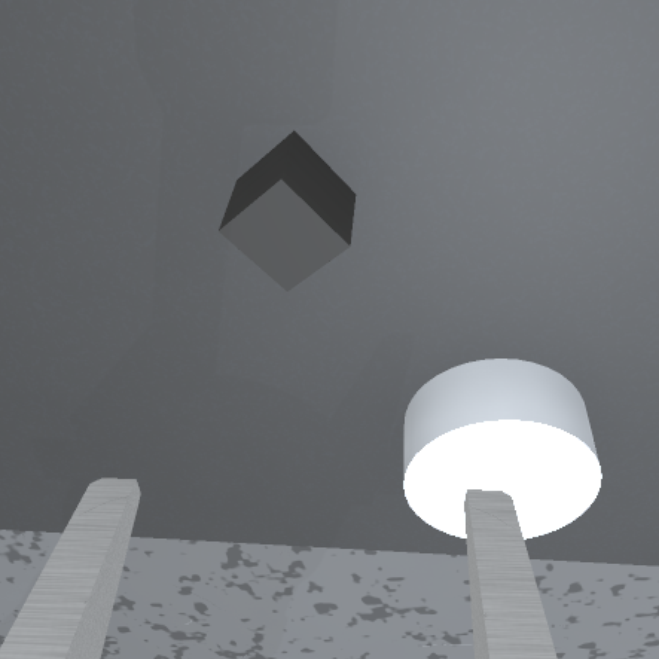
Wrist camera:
Tell me how far into the scene the block at pixel x=290, y=213 sits, measured from the camera. -> Its depth is about 0.150 meters.
Tell me how far into the scene the cap at pixel x=500, y=445 sits, measured from the camera. -> About 0.189 meters from the camera.
camera to the point at x=505, y=369 distance pls -> Maybe 0.196 meters.
Please identify which of the point at x=152, y=386 and the point at x=214, y=510 is nearest the camera. -> The point at x=152, y=386 is closest.
Measure the straight-line distance from the point at x=439, y=320 to the block at pixel x=290, y=213. -> Around 0.061 meters, point to point.
Is it more than 0.4 meters from the camera to the point at x=598, y=618? -> No.
Can you tell how far the point at x=439, y=320 is from the camera? -> It's about 0.193 meters away.
